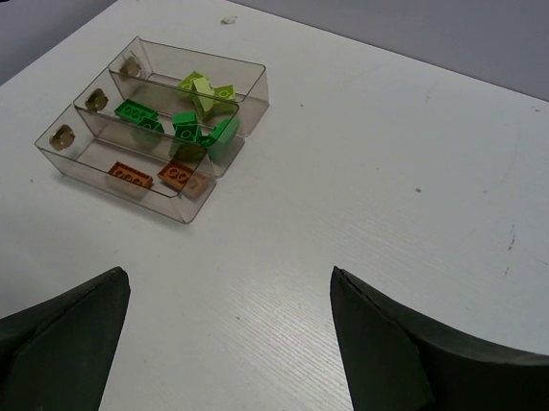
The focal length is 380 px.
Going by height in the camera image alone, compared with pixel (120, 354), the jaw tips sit higher.
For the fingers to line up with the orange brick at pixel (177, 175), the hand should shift 85 mm left.
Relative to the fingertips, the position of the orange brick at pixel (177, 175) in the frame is higher.
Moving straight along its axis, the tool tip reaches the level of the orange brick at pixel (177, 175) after 297 mm.
